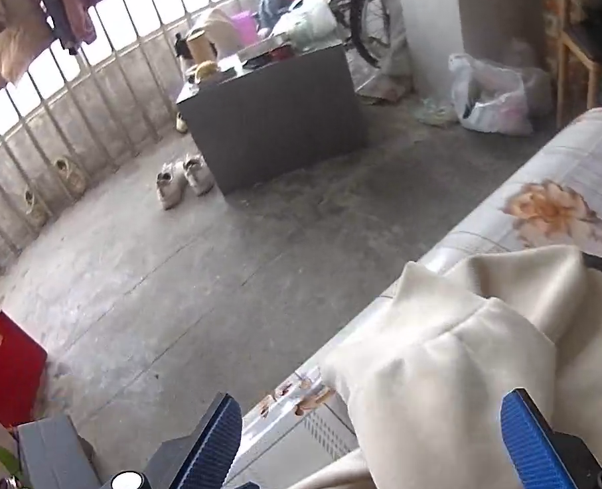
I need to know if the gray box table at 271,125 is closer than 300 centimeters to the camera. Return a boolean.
True
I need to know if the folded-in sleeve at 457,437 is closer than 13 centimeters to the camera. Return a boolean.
False
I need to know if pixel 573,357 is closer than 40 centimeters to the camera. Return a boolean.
True
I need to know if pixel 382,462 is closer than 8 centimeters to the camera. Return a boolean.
False
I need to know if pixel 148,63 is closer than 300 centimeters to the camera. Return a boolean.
True
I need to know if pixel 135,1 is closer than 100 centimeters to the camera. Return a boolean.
False
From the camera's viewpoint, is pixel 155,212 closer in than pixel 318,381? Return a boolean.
False
